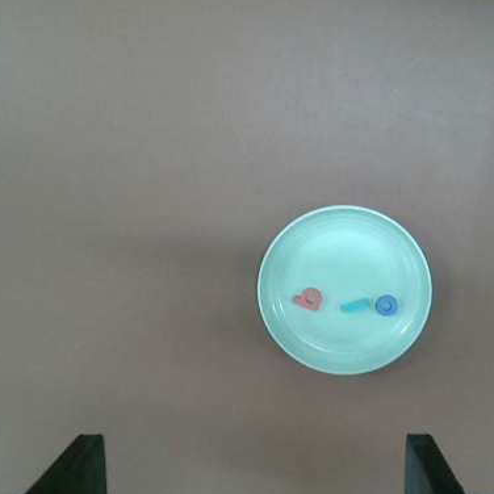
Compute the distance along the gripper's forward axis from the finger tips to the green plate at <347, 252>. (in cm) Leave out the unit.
43
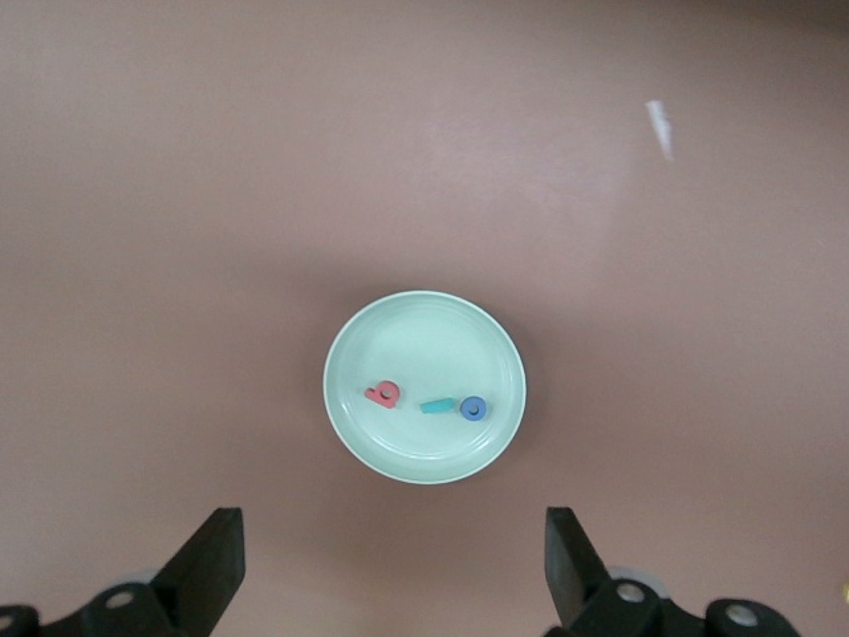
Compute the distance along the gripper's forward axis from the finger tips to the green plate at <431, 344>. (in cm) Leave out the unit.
35
